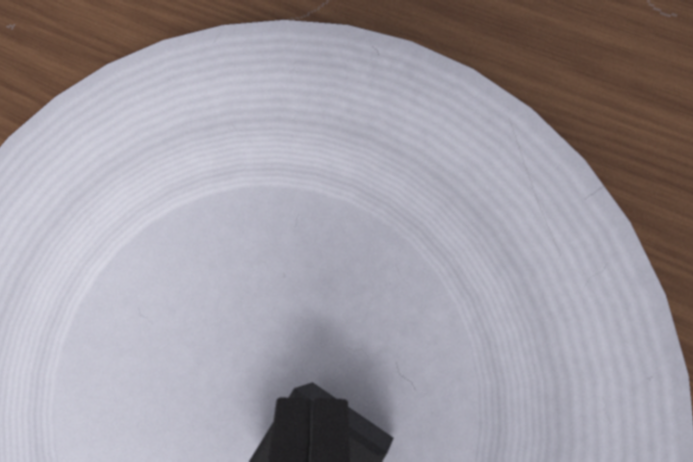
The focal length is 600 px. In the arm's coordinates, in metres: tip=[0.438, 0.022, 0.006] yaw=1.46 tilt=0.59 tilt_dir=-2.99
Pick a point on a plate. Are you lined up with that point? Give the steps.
Plate: pixel (292, 269)
Where the gripper would land: (324, 412)
Error right in the picture: about -0.014 m
Error up in the picture: about 0.034 m
Picture right, in the arm's axes = (cos(yaw), sin(yaw)) = (cos(1.46), sin(1.46)) = (0.111, 0.994)
Picture up, in the arm's axes = (-sin(yaw), cos(yaw)) = (-0.994, 0.111)
Move = error right * picture right + error up * picture up = -0.014 * (0.111, 0.994) + 0.034 * (-0.994, 0.111) = (-0.035, -0.010) m
Goal = tip + move = (0.438, 0.022) + (-0.035, -0.010) = (0.403, 0.012) m
Distance to move = sqrt((-0.035)^2 + (-0.010)^2) = 0.036 m
Lined up (within 0.02 m)? 0.036 >= 0.02, so no
